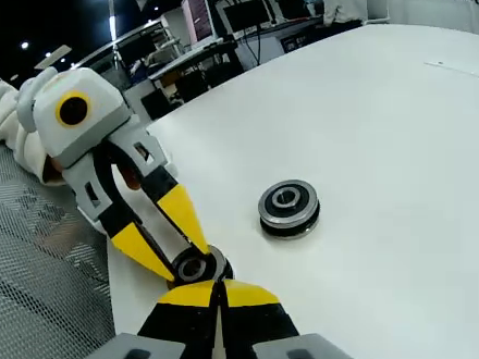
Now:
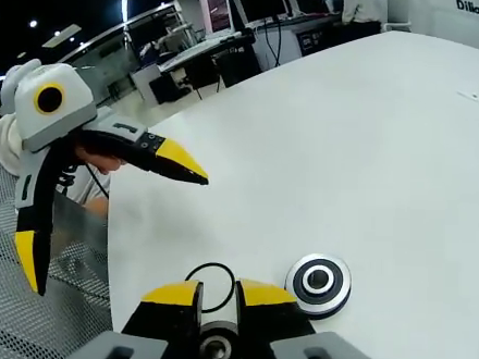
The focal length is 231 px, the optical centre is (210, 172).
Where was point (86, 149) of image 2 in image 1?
moved
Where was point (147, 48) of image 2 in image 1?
[137, 65]
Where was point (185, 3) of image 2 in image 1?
[172, 19]
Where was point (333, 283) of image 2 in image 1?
[300, 197]
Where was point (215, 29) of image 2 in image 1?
[199, 39]
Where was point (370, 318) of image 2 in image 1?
[346, 233]
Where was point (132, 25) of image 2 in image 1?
[121, 43]
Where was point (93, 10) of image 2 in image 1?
[82, 30]
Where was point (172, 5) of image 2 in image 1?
[159, 22]
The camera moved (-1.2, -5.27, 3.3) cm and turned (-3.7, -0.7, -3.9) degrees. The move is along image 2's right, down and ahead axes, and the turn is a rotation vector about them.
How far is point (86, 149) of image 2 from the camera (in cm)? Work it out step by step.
Match in image 1: it moved, so can't triangulate
Depth ≈ 21.1 cm
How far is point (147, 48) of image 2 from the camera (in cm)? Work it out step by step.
Match in image 1: (137, 65)
Lens distortion: too large to triangulate
Depth ≈ 283.9 cm
